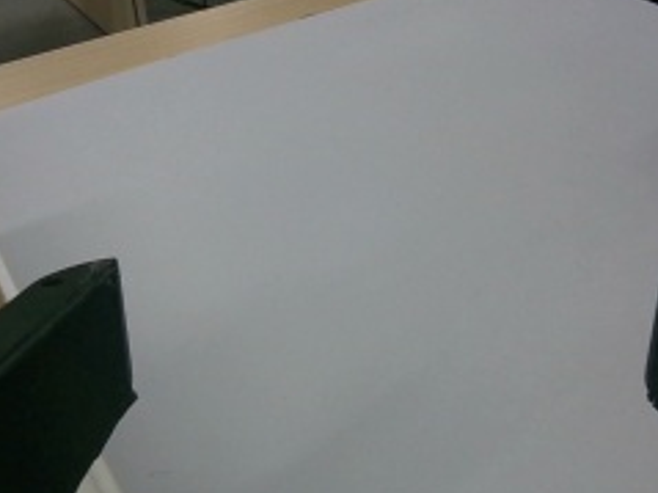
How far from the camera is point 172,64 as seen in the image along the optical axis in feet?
1.371

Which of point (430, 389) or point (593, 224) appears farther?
point (593, 224)

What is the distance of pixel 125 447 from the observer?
217 mm

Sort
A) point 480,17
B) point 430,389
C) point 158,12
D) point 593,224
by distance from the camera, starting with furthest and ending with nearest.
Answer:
point 158,12 → point 480,17 → point 593,224 → point 430,389

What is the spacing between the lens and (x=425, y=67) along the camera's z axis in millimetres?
430

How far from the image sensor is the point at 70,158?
336 mm

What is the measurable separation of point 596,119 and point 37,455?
401 millimetres

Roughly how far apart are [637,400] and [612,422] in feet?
0.057

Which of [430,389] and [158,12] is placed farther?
[158,12]

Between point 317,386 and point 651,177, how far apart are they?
0.245 m

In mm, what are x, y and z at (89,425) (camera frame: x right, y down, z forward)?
(-32, 24, 81)

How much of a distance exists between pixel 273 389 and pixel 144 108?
221 millimetres

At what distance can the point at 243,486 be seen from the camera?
20.9cm

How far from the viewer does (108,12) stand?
177.2 cm

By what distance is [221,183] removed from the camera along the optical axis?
327 mm

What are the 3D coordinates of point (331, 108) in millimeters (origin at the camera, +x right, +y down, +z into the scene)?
(2, -89, 384)

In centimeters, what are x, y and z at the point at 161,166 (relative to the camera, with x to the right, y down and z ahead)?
(-9.4, -4.5, 33.5)

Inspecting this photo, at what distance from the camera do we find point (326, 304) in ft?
0.883

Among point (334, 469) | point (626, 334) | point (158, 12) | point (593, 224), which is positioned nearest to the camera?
point (334, 469)

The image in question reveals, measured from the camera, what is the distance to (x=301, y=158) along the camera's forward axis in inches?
13.64

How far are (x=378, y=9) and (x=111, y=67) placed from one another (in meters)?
0.220

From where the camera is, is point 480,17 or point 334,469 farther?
point 480,17

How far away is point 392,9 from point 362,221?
267 mm
